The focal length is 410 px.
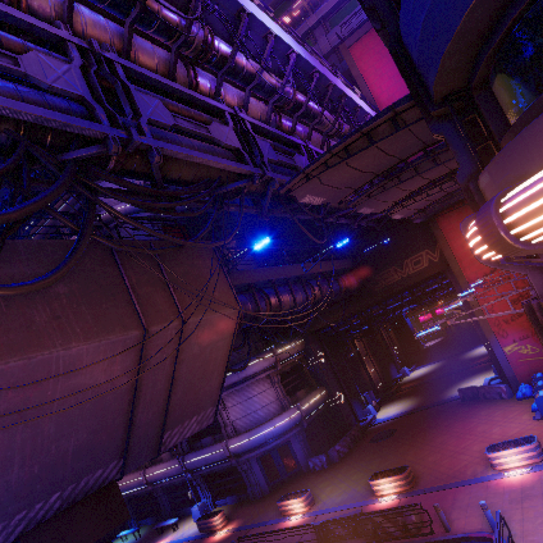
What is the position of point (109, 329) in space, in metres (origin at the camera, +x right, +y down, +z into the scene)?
(-3.98, 1.49, 10.33)

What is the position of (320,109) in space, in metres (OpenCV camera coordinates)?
(2.29, -7.22, 18.99)

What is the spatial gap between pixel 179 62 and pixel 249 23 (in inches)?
107

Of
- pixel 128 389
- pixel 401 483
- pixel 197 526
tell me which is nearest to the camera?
pixel 128 389

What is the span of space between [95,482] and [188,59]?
40.7ft

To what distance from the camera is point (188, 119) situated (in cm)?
1126

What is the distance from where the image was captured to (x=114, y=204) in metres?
39.2

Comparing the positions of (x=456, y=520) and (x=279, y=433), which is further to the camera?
(x=279, y=433)

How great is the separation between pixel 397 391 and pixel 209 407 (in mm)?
30313

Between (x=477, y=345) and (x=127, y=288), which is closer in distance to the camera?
(x=127, y=288)

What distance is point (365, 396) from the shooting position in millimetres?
36710

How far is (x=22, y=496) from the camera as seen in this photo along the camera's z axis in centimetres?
948

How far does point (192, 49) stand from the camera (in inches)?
482

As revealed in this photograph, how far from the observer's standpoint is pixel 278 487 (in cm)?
2861

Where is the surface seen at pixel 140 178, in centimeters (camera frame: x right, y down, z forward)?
(-324, -226, 1065)

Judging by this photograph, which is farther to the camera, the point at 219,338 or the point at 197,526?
the point at 197,526

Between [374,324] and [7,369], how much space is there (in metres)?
31.6

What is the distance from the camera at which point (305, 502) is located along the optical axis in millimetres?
22315

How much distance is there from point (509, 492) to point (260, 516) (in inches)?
609

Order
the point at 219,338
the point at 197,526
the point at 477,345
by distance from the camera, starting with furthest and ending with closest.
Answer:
the point at 477,345 → the point at 197,526 → the point at 219,338

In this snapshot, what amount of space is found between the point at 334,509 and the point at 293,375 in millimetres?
13305

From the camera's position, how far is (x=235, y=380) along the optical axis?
28900 millimetres

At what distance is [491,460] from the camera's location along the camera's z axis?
17076 millimetres
